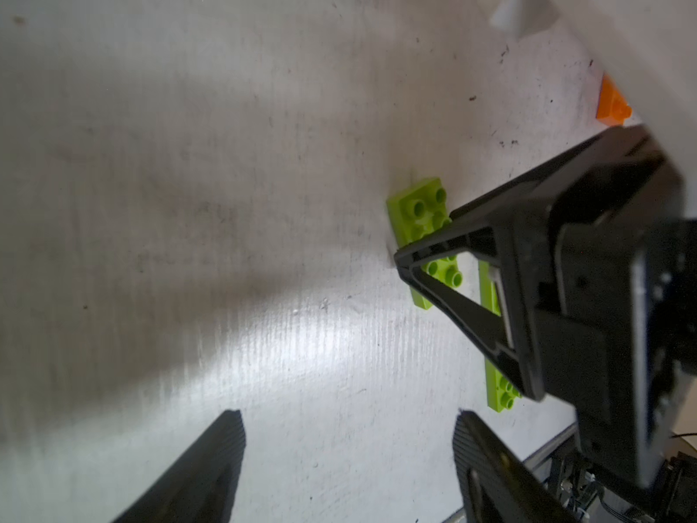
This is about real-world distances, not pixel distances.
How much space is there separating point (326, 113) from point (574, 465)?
44.4 cm

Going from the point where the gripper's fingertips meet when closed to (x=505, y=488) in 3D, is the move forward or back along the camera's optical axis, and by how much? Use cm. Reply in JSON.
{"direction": "back", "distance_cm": 3.1}

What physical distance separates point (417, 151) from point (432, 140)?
12mm

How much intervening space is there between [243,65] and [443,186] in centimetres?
10.6

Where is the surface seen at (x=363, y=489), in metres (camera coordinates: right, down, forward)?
(0.009, 0.129, 0.177)

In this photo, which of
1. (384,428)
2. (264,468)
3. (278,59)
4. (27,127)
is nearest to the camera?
(27,127)

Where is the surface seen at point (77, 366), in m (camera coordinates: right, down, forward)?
(-0.090, 0.033, 0.097)

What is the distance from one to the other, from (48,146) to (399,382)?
0.18 meters

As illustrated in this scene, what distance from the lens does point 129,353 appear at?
0.340ft

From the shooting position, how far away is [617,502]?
340 mm

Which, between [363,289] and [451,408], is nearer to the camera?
[363,289]

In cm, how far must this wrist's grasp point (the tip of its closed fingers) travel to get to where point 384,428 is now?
9.6

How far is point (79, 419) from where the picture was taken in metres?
0.10

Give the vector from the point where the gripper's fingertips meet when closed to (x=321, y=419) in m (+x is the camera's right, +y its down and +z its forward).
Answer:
(-0.014, 0.026, 0.056)

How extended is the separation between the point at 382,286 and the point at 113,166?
121 mm

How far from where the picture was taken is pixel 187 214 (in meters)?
0.11

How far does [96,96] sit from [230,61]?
4.3 centimetres

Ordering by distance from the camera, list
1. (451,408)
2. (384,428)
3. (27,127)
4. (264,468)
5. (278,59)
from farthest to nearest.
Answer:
(451,408) → (384,428) → (264,468) → (278,59) → (27,127)

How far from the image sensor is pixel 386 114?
142 mm

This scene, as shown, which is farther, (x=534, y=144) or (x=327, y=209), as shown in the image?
(x=534, y=144)

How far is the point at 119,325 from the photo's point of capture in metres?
0.10

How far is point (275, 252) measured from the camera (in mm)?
125

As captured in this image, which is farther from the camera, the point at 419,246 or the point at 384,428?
the point at 384,428

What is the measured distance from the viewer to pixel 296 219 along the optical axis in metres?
0.13

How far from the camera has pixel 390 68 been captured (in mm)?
139

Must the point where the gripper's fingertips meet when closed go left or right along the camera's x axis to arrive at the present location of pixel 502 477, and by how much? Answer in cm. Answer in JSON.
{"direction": "right", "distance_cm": 3.5}

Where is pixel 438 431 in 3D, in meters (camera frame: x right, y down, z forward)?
(0.063, 0.112, 0.205)
